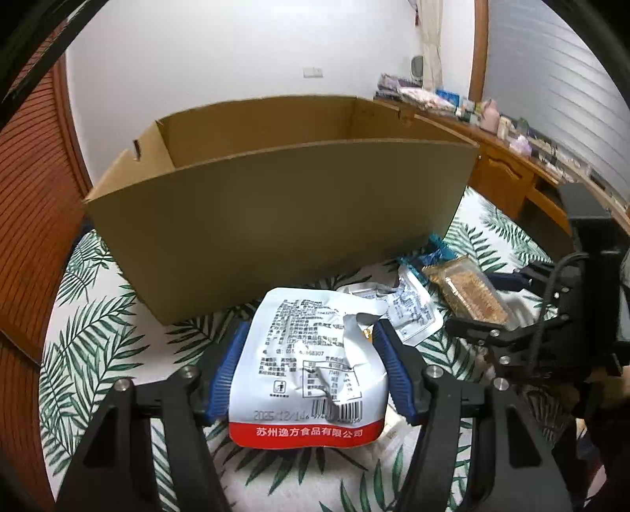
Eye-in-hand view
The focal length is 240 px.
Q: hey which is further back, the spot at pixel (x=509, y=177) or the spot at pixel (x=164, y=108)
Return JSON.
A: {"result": "spot at pixel (x=164, y=108)"}
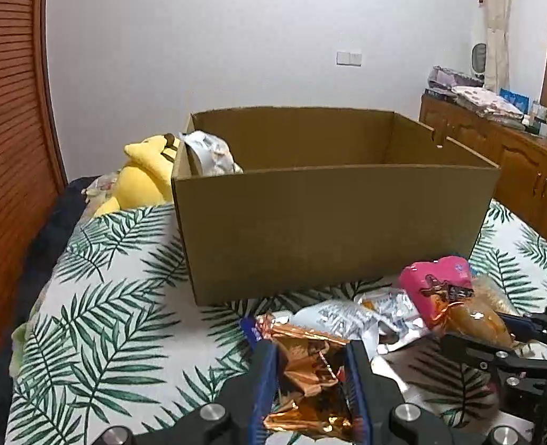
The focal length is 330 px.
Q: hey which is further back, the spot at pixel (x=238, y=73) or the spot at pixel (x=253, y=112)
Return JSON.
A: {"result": "spot at pixel (x=238, y=73)"}
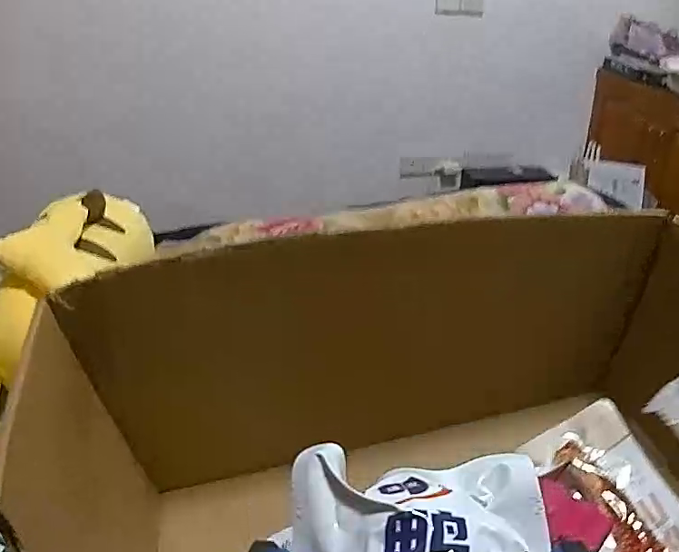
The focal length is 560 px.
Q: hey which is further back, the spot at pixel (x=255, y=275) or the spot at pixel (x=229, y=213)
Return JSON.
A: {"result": "spot at pixel (x=229, y=213)"}
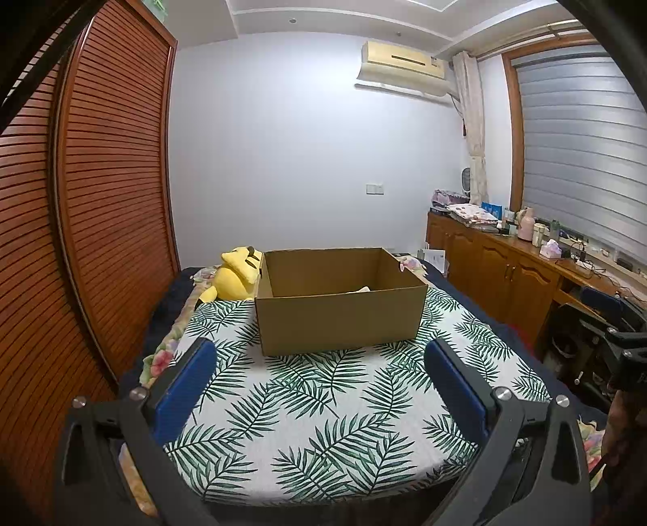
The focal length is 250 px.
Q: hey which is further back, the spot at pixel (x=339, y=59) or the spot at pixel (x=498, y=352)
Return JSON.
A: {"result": "spot at pixel (x=339, y=59)"}
